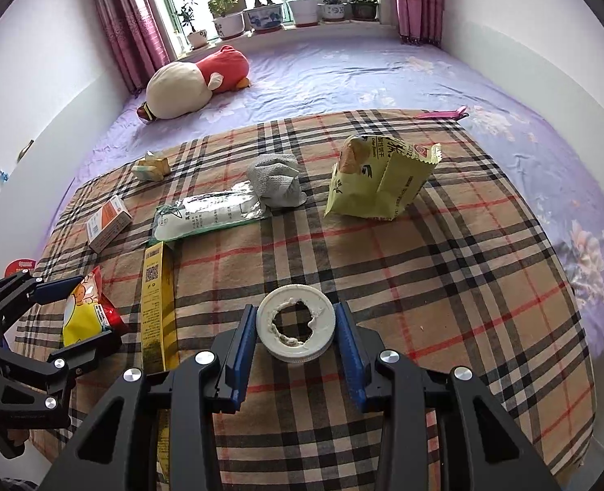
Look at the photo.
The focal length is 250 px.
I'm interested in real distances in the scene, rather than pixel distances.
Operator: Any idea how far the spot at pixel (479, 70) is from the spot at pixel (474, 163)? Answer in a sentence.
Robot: distance from the spot at pixel (479, 70) to the spot at pixel (474, 163) is roughly 140.4 centimetres
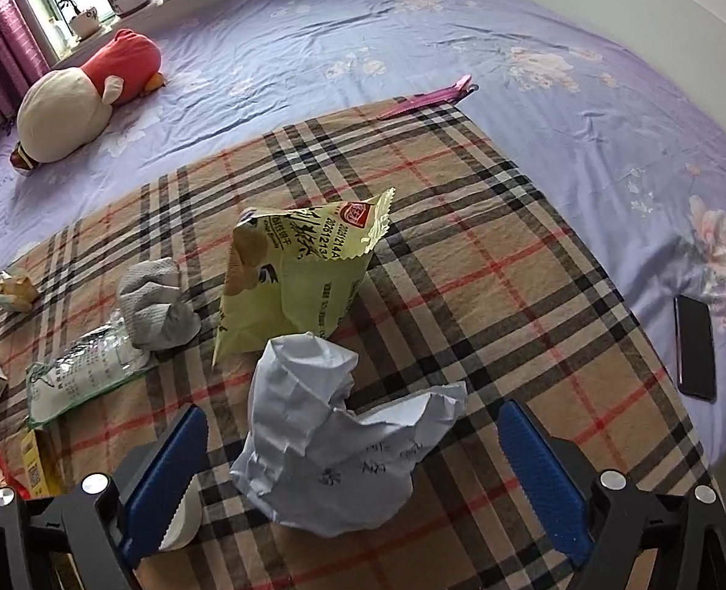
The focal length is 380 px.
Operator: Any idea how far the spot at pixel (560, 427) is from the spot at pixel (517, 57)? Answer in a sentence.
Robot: distance from the spot at pixel (560, 427) to the spot at pixel (517, 57) is roughly 94.5 centimetres
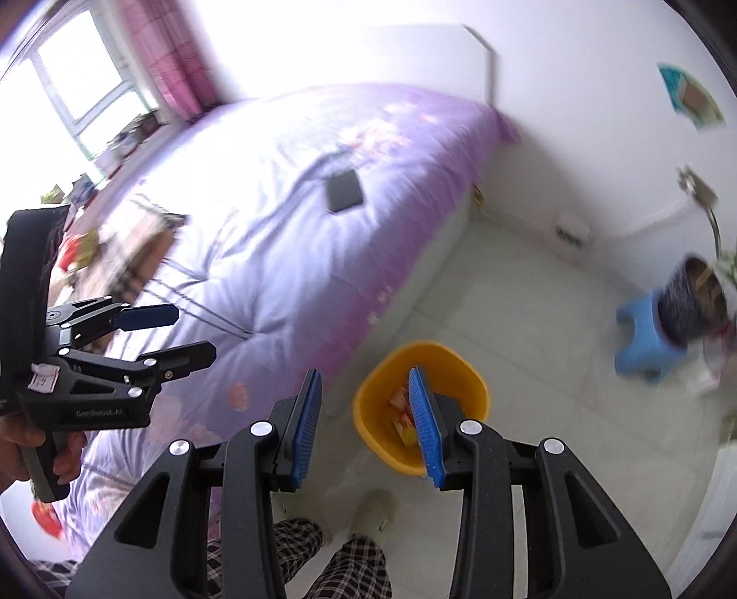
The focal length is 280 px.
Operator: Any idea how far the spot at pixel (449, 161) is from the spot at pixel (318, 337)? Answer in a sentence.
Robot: distance from the spot at pixel (449, 161) to the spot at pixel (318, 337) is roughly 49.2 centimetres
